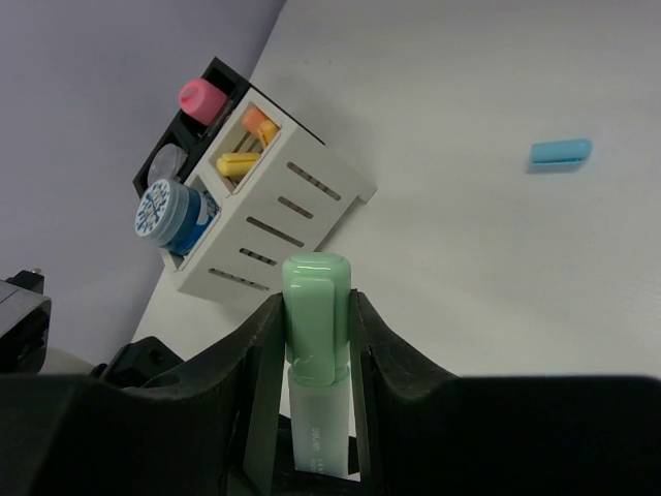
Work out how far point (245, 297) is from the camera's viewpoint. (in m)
About 0.426 metres.
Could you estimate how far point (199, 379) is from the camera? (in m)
About 0.075 metres.
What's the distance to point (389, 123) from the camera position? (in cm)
About 46.0 centimetres.
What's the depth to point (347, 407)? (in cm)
About 15.6 centimetres.
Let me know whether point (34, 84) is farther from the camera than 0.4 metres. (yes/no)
Yes.
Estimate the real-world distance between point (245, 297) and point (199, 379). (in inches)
About 14.1 inches.
